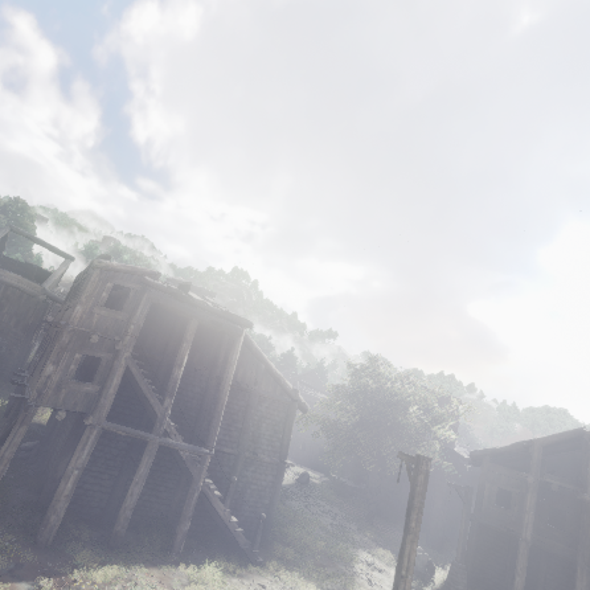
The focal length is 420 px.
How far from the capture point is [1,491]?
51.8 ft

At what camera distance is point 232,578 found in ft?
55.1

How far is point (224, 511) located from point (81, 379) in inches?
377

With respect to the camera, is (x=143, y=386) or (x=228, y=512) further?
(x=228, y=512)

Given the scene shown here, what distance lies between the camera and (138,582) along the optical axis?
1411cm

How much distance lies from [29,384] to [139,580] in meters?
8.54

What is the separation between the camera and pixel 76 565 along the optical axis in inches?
551

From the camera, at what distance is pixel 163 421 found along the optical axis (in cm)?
1681

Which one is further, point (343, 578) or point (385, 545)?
point (385, 545)

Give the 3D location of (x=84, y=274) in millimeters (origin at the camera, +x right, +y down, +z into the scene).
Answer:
(-9378, -955, 18098)

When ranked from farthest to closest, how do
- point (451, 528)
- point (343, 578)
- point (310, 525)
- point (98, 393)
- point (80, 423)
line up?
point (451, 528) → point (310, 525) → point (343, 578) → point (80, 423) → point (98, 393)

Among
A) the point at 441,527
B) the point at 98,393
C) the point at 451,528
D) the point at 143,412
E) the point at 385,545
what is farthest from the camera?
the point at 451,528

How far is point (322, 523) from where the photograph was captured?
86.5ft

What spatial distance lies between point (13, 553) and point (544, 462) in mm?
22959

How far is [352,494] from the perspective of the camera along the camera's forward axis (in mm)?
37586

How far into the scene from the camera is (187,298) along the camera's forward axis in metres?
17.5

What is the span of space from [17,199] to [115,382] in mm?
66064

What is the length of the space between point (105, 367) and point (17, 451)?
7.52 metres

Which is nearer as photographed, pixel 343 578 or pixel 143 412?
pixel 143 412

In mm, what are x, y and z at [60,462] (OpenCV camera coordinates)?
(-9218, 6434, 16669)

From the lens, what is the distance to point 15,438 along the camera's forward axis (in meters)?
14.1

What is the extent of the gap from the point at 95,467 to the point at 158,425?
3395mm

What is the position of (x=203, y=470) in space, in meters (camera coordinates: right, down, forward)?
(-3.78, 6.92, 17.61)
